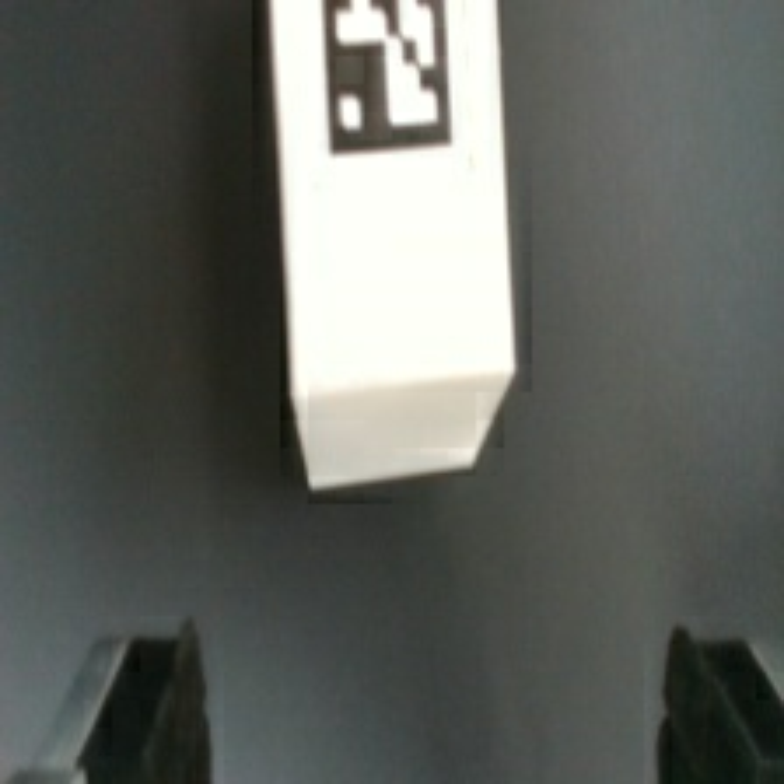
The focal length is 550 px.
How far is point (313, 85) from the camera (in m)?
0.09
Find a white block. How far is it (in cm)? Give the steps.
Location: (390, 131)
Edges: (286, 245), (507, 234)
Size in the image = sqrt((507 - 286)**2 + (245 - 234)**2) = 221 px
Real size ~ 3.6 cm
Depth = focal length * real size / size in the image = 550 * 3.6 / 221 = 9.0 cm
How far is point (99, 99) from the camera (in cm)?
12.0
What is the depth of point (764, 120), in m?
0.13
